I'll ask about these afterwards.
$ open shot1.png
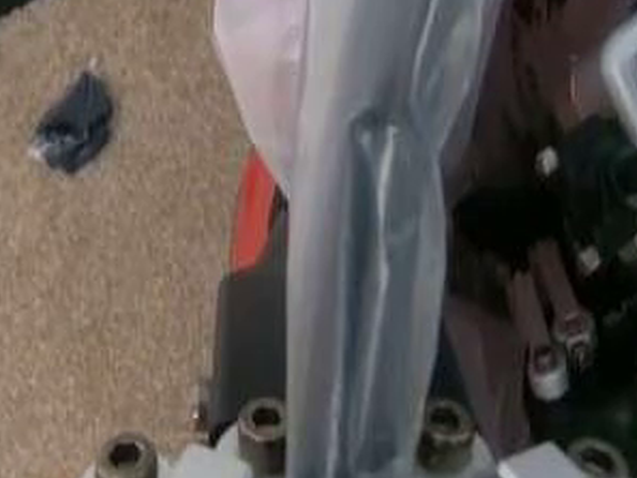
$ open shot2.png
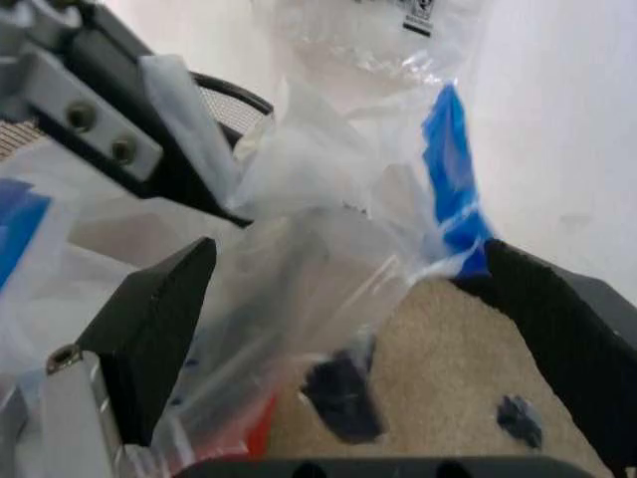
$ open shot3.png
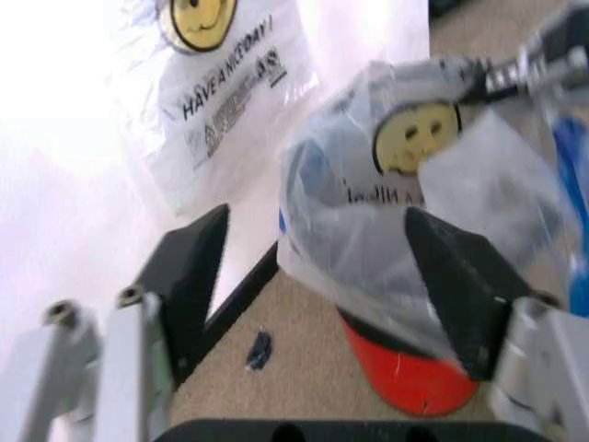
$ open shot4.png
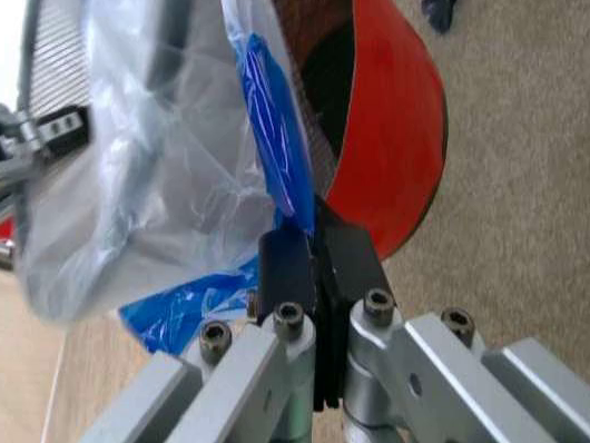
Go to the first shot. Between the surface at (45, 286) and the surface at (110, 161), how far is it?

7.8 cm.

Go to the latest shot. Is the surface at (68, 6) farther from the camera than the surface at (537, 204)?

No.

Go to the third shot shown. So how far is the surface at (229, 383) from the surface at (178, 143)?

35.0 cm.

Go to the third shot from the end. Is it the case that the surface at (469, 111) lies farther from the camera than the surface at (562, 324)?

Yes.

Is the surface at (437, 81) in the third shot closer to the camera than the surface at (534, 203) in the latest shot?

Yes.

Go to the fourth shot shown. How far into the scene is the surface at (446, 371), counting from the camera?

7.0 cm.

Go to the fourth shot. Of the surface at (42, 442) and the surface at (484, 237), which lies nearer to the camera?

The surface at (484, 237).

